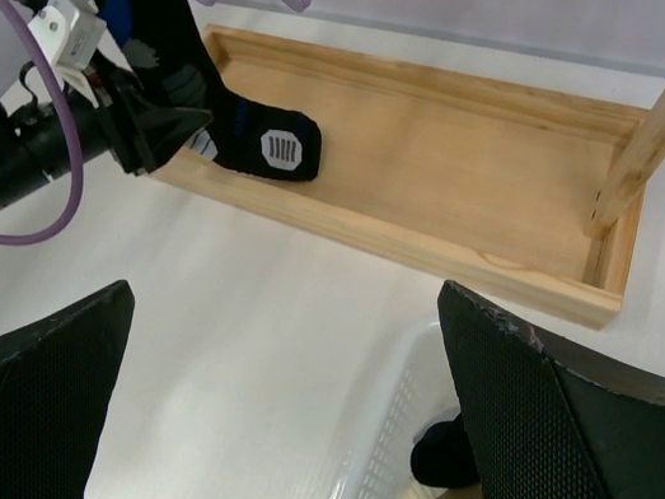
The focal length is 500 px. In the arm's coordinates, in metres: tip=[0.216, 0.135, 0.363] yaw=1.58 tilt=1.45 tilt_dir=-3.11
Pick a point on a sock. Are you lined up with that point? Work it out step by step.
Sock: at (254, 139)
Spot straight below the gripper: (352, 458)
Gap right in the picture ~ -0.084 m
Gap up in the picture ~ 0.313 m
Picture right, in the arm's axes = (cos(yaw), sin(yaw)) = (cos(1.58), sin(1.58)) = (-0.009, 1.000)
Picture up, in the arm's axes = (-sin(yaw), cos(yaw)) = (-1.000, -0.009)
Move = gap right * picture right + gap up * picture up = -0.084 * (-0.009, 1.000) + 0.313 * (-1.000, -0.009) = (-0.312, -0.087) m
New position = tip + move = (0.216, 0.135) + (-0.312, -0.087) = (-0.096, 0.048) m
Distance to move = sqrt((-0.312)**2 + (-0.087)**2) = 0.324 m
Lined up (within 0.02 m)? 0.324 >= 0.02, so no
